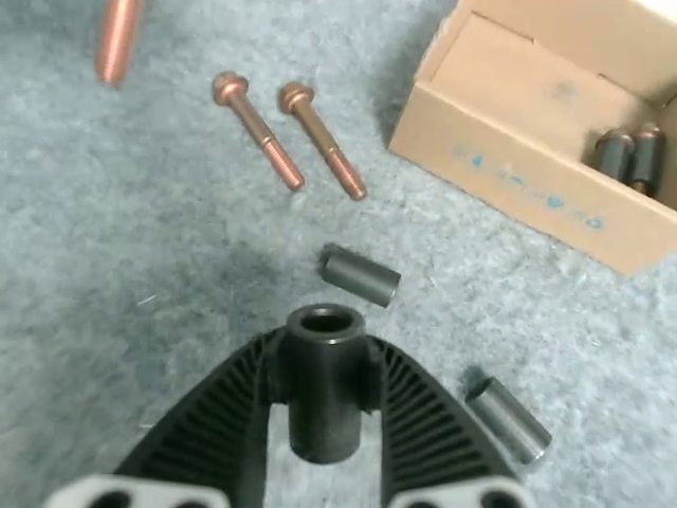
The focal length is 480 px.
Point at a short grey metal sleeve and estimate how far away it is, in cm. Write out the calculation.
Position in the image: (523, 434)
Edges: (495, 434), (523, 408)
Span in pixels = √((523 − 495)² + (434 − 408)²) = 38 px
Physical span ≈ 1.6 cm
Depth = focal length × physical span ÷ span in pixels = 480 × 1.6 ÷ 38 = 20.2 cm
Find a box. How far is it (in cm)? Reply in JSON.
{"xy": [523, 82], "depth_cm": 31.7}
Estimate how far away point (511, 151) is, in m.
0.231
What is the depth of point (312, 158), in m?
0.261
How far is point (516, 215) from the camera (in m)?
0.264
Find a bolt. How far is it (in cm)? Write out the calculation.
Position in the image: (231, 87)
Edges: (218, 76), (299, 171)
Span in pixels = √((299 − 218)² + (171 − 76)²) = 125 px
Physical span ≈ 6.9 cm
Depth = focal length × physical span ÷ span in pixels = 480 × 6.9 ÷ 125 = 26.5 cm
